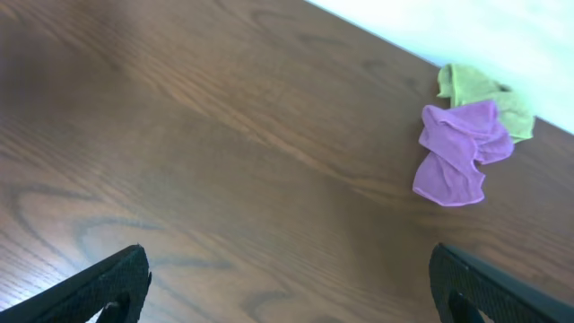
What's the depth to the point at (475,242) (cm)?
The camera is 46.4 cm from the point at (475,242).

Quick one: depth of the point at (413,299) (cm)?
Somewhere near 41.0 cm.

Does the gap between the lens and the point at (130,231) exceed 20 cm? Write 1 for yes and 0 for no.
1

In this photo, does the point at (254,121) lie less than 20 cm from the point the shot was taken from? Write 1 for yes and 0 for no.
0

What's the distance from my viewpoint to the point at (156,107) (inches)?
The depth is 17.6 in.

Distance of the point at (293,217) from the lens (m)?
It's roughly 0.422 m from the lens.

